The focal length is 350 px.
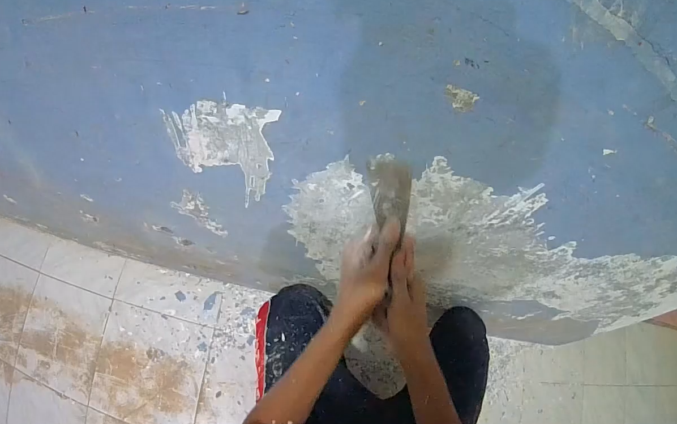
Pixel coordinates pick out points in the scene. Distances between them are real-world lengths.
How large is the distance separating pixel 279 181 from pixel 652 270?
0.645 metres

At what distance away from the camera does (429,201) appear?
1.389 feet

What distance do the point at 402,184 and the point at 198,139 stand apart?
242 millimetres

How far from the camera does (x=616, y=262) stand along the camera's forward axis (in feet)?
1.433

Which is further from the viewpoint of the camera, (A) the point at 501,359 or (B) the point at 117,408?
(A) the point at 501,359

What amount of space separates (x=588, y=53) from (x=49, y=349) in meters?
1.203

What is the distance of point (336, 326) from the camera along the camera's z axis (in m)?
0.383

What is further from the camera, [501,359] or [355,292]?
[501,359]

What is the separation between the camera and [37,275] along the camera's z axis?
75.7 centimetres

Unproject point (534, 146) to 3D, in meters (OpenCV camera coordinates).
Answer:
(0.191, -0.071, 0.301)

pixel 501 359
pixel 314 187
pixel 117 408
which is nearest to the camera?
pixel 314 187

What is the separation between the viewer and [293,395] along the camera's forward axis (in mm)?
373

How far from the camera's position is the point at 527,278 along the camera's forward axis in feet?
1.817

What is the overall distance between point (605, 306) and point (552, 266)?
0.293m

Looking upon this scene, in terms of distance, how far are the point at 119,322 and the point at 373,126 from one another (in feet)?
2.707

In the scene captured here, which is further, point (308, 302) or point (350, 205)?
point (308, 302)

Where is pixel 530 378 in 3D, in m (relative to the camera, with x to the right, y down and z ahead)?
(0.611, 0.504, 0.883)

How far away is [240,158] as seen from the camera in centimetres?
40.9

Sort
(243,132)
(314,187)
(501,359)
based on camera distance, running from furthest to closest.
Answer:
1. (501,359)
2. (314,187)
3. (243,132)

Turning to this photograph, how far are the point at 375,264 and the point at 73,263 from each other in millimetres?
941

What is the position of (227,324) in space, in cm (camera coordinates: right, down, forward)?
(-28.3, 27.5, 81.3)

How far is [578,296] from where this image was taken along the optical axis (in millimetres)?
577

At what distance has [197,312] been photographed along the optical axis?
81.0 centimetres
